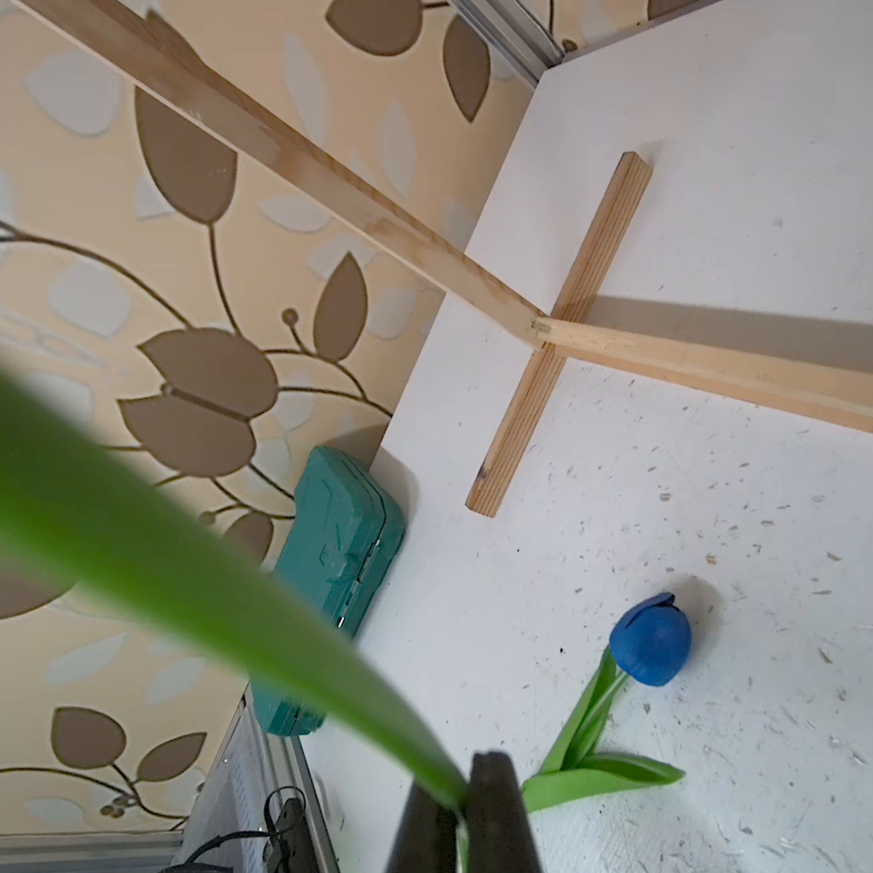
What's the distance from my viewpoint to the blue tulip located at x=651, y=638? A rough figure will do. 27cm.
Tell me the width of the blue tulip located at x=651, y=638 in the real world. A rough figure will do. 4cm.
